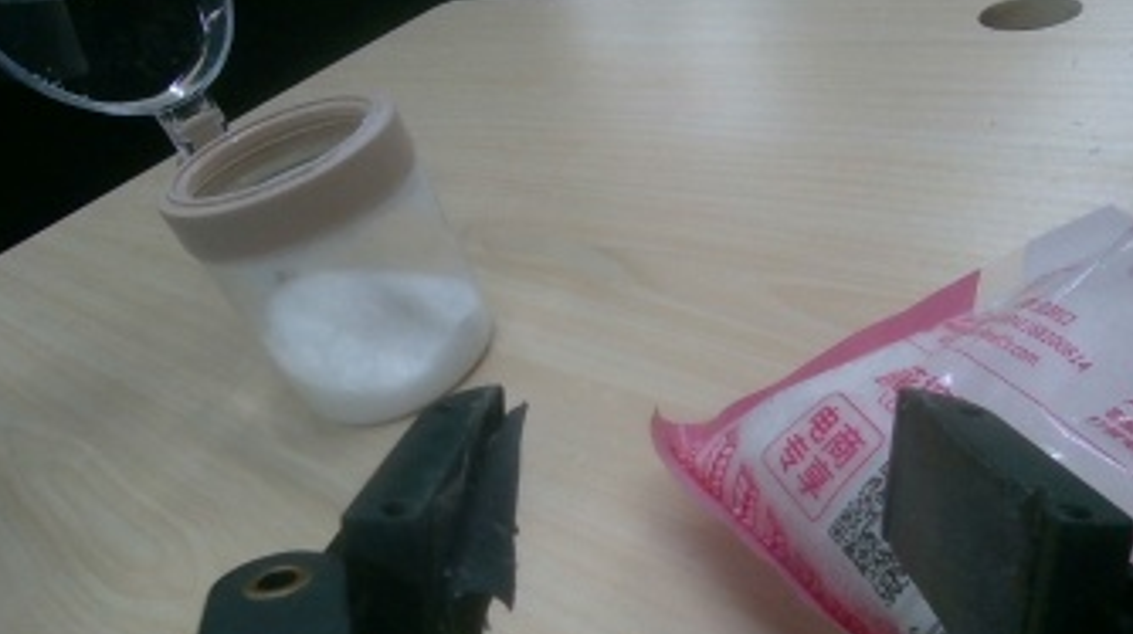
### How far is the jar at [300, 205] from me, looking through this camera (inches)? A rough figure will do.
8

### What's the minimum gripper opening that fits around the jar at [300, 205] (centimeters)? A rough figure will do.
7

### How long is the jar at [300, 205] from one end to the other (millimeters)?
112

